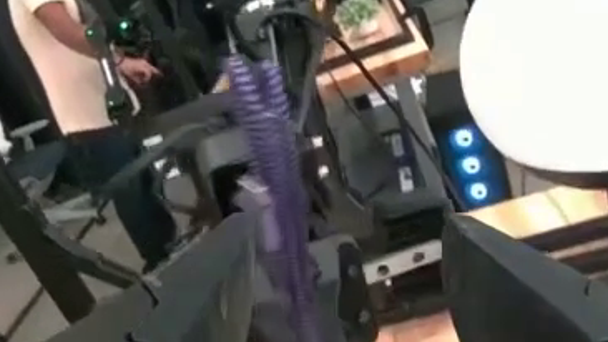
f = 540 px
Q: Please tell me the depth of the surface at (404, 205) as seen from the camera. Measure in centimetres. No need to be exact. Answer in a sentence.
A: The surface at (404, 205) lies at roughly 28 cm from the camera.
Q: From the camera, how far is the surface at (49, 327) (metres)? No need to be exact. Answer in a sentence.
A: The surface at (49, 327) lies at roughly 2.61 m from the camera.
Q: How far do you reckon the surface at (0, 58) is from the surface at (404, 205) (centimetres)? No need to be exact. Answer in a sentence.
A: From the surface at (0, 58) to the surface at (404, 205) it is 382 cm.
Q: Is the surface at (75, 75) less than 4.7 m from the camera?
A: yes
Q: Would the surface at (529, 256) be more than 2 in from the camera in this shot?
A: yes
